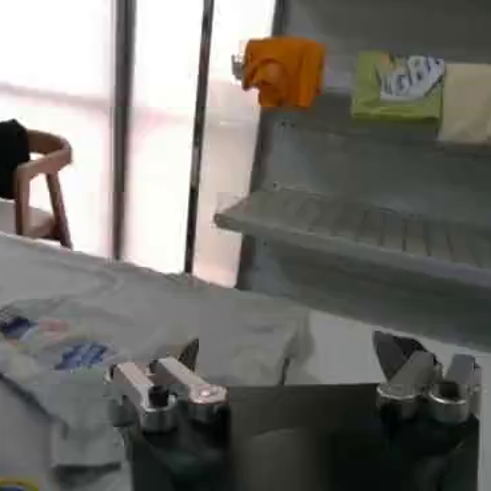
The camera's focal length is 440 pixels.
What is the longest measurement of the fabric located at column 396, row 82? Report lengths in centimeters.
18.2 cm
